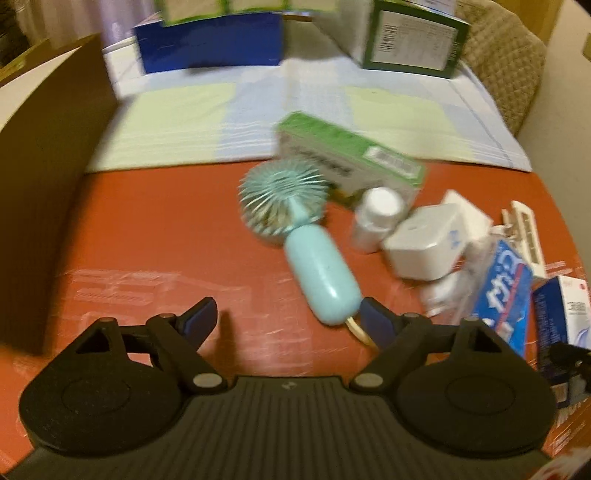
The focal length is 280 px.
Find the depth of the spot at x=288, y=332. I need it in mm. 174 millimetres
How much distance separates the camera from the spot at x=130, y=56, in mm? 400 millimetres
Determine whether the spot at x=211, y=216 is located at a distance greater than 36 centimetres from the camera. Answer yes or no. no
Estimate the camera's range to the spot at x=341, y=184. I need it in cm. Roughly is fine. 21 centimetres
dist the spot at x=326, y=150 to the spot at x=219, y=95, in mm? 203 millimetres
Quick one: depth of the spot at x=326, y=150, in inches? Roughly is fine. 8 inches
